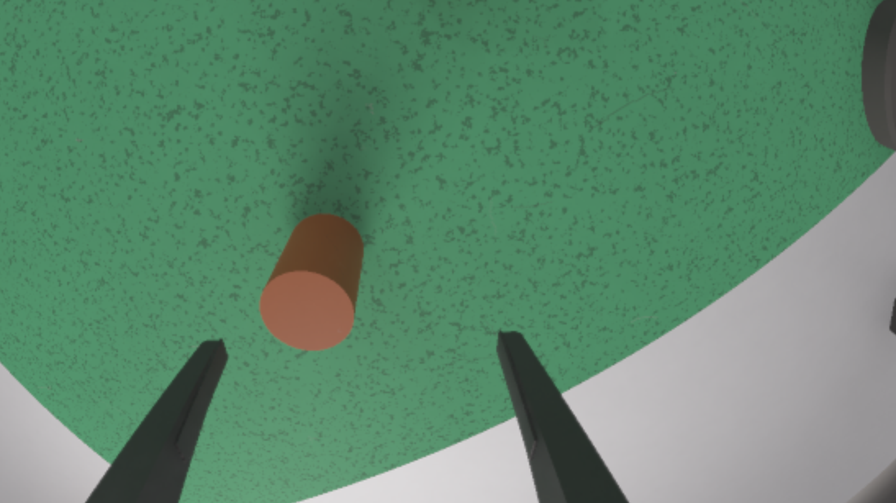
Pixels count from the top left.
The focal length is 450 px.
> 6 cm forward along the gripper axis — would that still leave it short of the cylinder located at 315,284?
No.
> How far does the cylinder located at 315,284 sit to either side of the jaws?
Taken left-right from the claw, the cylinder located at 315,284 is located 0.6 in to the left.
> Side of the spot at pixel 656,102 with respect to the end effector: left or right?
To line up with the spot at pixel 656,102, the gripper must shift right.
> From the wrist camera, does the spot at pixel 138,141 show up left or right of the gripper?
In this image, the spot at pixel 138,141 sits on the gripper's left.
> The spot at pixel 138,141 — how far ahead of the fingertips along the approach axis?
Counting only the direction the gripper points, the spot at pixel 138,141 is ahead of the jaw tips by 3.0 in.
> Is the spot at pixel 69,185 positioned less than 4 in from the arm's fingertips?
No.
